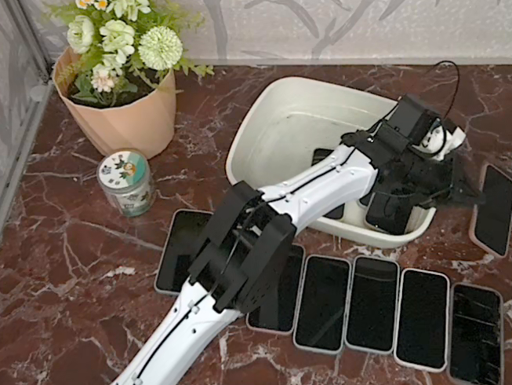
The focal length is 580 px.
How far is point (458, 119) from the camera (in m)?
1.140
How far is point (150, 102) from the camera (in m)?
0.945
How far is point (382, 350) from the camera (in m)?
0.841
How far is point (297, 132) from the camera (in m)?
1.121
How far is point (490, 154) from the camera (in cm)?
108.7
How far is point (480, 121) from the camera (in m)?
1.137
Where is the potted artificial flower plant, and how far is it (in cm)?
(116, 78), 95.1 cm
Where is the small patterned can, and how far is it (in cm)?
(125, 177), 94.9 cm
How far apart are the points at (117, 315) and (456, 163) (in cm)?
56.9
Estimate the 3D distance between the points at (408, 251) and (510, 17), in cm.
55.1
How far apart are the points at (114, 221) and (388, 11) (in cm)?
66.7
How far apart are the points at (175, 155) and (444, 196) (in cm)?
49.9
